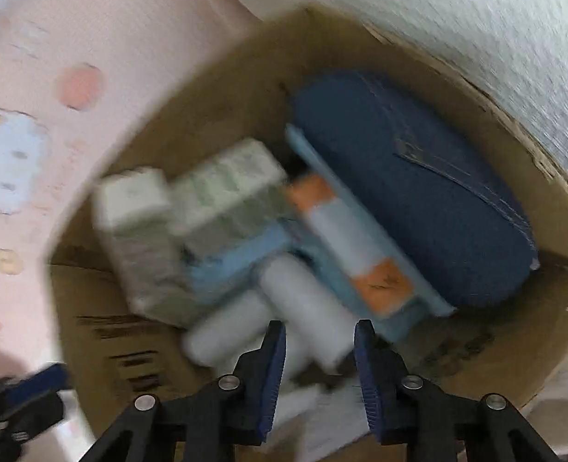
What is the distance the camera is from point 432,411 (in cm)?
5.5

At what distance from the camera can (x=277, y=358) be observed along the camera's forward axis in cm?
9.5

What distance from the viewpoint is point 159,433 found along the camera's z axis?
6.0 cm

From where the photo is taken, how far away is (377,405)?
0.07 metres

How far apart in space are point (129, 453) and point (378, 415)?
6.8cm

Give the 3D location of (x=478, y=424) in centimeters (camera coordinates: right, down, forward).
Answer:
(5.3, 5.3, 5.1)

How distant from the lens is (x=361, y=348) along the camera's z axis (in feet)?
0.31

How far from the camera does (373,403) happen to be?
0.233ft

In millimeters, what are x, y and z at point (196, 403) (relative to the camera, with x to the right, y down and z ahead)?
(-25, 46, 65)

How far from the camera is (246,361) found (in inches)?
3.51

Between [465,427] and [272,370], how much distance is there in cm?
6.4

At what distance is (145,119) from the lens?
16.2 cm

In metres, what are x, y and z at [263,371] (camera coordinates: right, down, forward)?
(-0.007, 0.045, 0.084)

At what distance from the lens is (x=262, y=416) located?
6.8 cm

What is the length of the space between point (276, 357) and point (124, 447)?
0.06 m

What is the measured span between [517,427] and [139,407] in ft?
0.34

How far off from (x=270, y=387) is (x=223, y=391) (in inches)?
0.68

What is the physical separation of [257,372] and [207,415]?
25 mm
